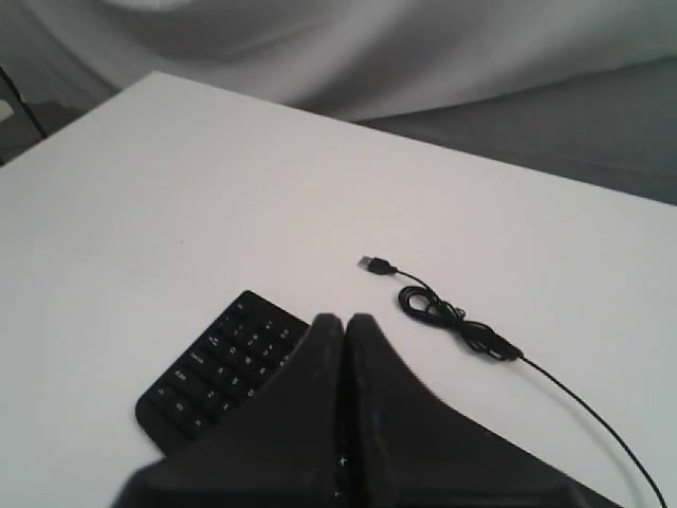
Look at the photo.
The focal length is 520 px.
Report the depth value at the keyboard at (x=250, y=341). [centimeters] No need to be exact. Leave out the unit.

45

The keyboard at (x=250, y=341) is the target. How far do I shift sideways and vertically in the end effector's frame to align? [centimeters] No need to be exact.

left by 7 / down by 17

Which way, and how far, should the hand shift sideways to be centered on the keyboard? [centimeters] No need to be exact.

left by 7

